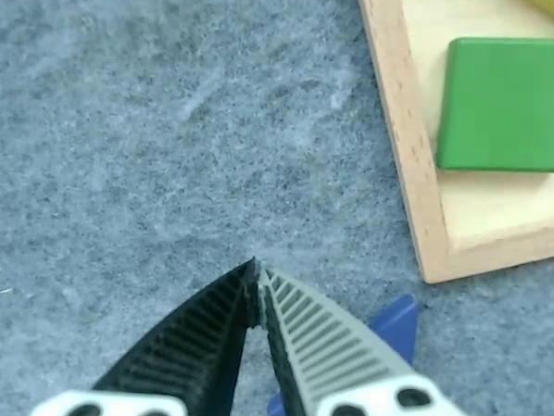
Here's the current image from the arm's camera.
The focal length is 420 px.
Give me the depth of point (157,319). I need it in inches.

6 in.

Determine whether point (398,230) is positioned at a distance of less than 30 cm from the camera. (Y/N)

Y.

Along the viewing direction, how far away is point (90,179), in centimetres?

14 cm.

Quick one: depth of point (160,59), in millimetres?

129 mm.

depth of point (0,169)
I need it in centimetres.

14 cm.

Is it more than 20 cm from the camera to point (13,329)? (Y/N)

N.

